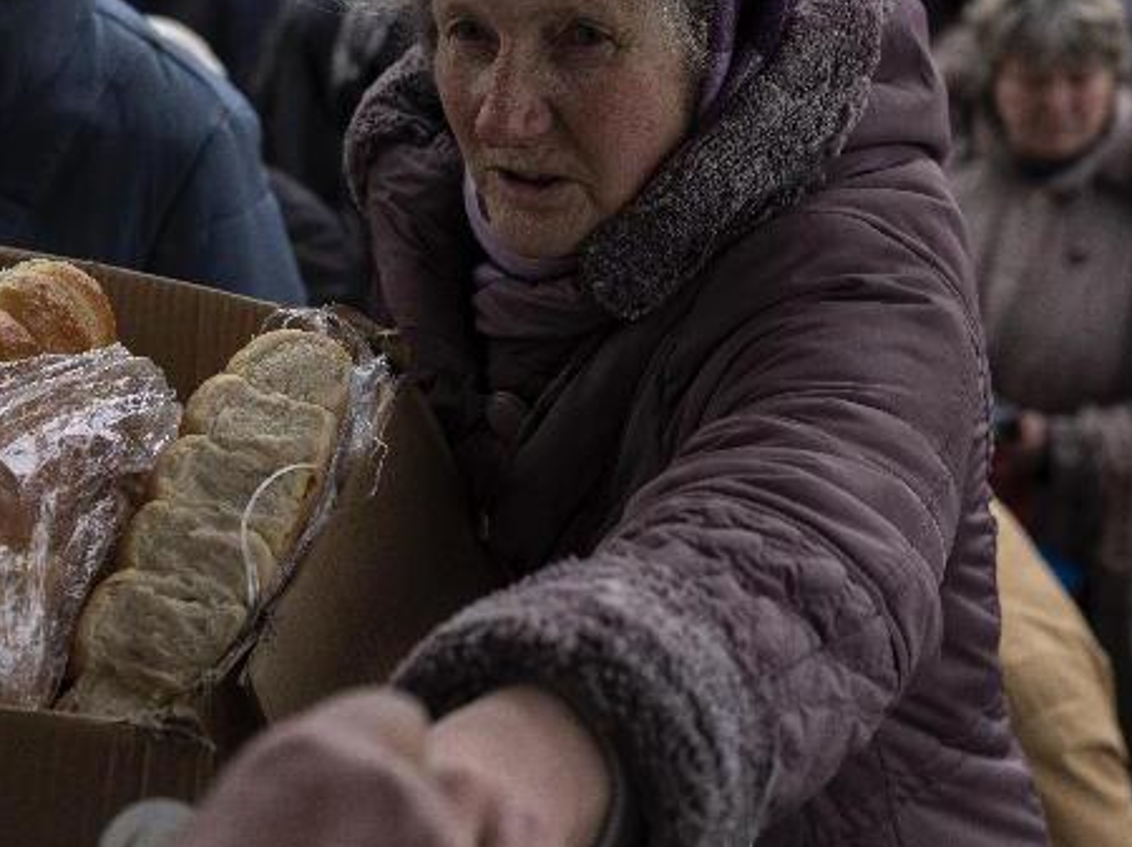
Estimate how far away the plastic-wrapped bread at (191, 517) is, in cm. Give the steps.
Edges: (320, 318), (112, 720)
True size ≈ 26.9 cm
Size in the image = √((320 - 112)² + (720 - 318)²) = 453 px
Focal length ≈ 2610 px
Distance = focal length × true size / size in the image = 2610 × 26.9 / 453 = 155.0 cm
